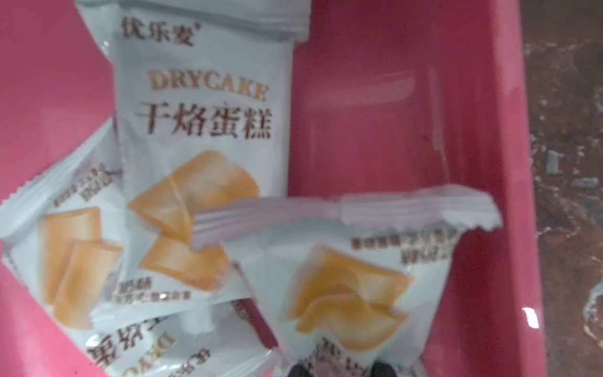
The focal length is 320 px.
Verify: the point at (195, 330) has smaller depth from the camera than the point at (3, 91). Yes
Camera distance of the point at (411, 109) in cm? About 9.8cm
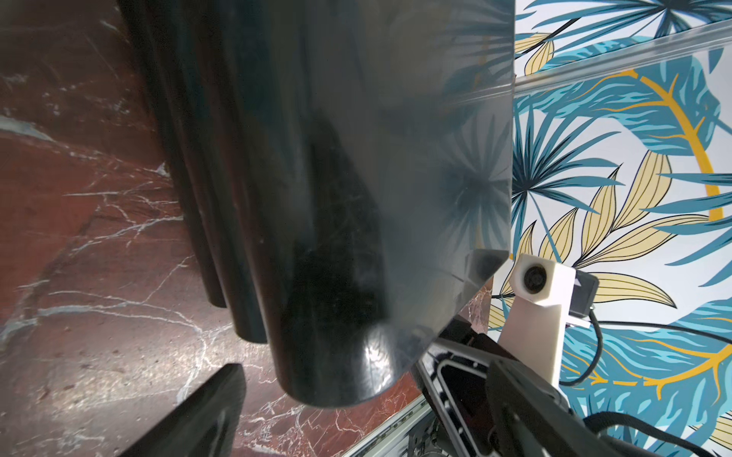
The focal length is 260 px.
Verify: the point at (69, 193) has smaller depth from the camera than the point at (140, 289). Yes
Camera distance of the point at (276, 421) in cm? About 27.8cm
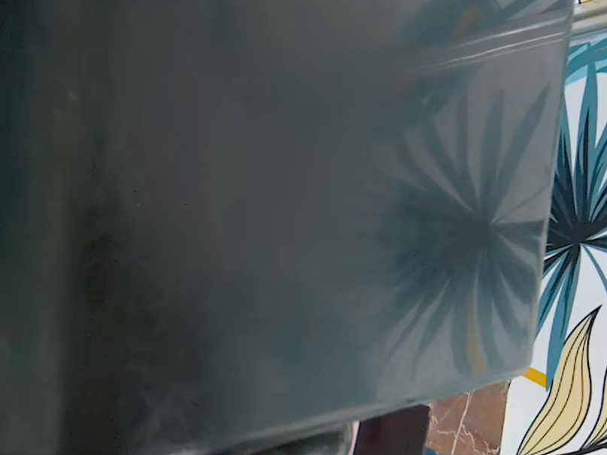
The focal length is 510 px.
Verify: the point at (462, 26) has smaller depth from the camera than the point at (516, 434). Yes
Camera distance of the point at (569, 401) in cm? About 77.6cm
